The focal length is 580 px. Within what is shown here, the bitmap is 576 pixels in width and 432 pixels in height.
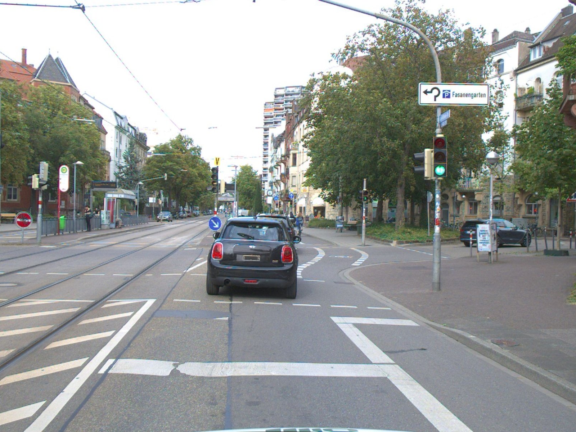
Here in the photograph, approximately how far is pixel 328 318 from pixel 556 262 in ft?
41.1

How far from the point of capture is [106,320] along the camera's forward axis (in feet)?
26.1

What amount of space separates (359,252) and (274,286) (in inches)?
545

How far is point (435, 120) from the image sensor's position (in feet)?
106

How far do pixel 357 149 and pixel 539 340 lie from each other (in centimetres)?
2821

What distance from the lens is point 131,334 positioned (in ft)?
23.4

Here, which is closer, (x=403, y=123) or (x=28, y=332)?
(x=28, y=332)

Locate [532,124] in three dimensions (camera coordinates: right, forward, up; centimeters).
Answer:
(981, 2343, 350)

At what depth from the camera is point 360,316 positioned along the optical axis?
359 inches

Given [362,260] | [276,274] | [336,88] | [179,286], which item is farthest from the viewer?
[336,88]

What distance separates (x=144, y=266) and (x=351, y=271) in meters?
5.92

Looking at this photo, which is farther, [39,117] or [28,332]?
[39,117]

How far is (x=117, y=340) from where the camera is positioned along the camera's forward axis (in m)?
6.85

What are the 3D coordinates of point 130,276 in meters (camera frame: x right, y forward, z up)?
(-3.71, 13.64, -1.35)

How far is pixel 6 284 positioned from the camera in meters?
11.6

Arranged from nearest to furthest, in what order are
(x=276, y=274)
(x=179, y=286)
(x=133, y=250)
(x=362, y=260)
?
1. (x=276, y=274)
2. (x=179, y=286)
3. (x=362, y=260)
4. (x=133, y=250)

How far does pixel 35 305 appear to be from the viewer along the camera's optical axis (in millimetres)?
9263

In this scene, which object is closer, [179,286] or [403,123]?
[179,286]

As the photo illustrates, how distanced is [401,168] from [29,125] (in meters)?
39.5

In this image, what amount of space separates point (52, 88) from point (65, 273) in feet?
204

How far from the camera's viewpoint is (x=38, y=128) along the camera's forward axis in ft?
197

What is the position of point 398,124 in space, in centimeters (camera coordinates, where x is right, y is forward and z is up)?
(592, 3129, 467)

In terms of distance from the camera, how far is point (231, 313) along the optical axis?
903cm
